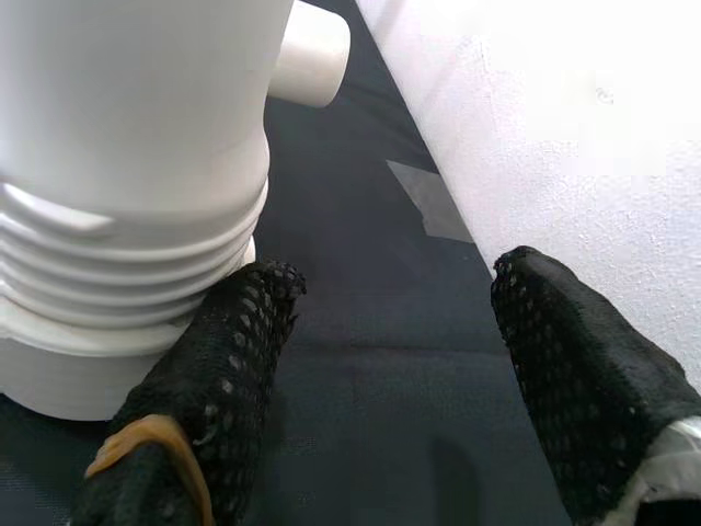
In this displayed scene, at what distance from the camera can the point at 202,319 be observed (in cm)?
7.0

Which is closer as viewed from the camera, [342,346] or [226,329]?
[226,329]

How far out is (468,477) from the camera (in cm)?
13.8

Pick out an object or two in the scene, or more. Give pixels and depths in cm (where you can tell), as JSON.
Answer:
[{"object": "white threaded post", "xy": [131, 164], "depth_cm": 5.8}, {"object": "wall", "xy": [569, 132]}]

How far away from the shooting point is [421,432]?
14.5cm

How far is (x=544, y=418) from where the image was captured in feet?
0.24

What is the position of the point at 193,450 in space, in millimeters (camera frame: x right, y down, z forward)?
(-20, 24, 55)

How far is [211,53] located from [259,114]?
1.3 cm

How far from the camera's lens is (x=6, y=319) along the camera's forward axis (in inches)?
3.00

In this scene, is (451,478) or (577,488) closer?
(577,488)

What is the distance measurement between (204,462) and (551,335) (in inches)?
2.19

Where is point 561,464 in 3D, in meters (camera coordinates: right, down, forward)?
(0.032, 0.032, 0.067)

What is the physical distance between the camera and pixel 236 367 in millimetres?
63

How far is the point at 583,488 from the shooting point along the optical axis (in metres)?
0.06

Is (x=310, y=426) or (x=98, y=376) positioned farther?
(x=310, y=426)

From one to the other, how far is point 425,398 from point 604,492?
96 mm

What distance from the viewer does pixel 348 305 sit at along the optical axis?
164 millimetres
